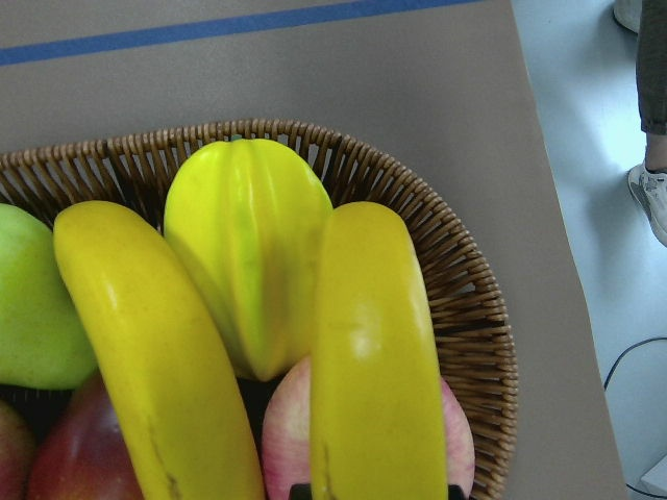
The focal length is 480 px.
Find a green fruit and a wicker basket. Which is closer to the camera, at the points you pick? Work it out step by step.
Green fruit: pixel (47, 351), depth ≈ 19.3 cm
Wicker basket: pixel (128, 171), depth ≈ 22.6 cm
Compare the depths: 19.3 < 22.6
Closer to the camera: green fruit
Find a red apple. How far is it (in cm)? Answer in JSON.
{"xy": [81, 460], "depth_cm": 17.5}
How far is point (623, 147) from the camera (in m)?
1.166
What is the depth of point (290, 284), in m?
0.185
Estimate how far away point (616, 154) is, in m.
1.163
